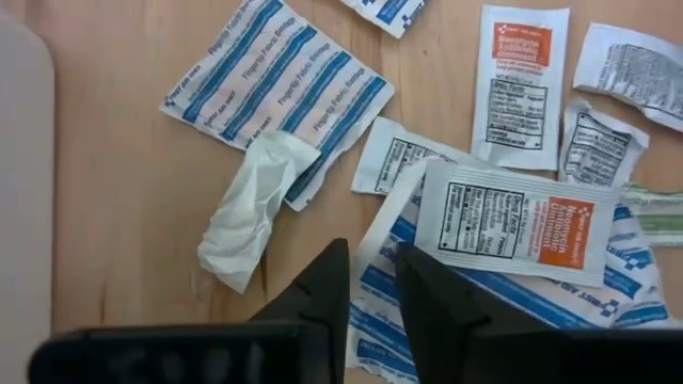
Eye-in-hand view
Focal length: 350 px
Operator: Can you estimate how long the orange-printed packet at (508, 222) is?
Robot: around 69 mm
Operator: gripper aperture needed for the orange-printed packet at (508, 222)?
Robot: around 35 mm
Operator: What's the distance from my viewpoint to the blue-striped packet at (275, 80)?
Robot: around 127 mm
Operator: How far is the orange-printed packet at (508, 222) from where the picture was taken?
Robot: around 122 mm
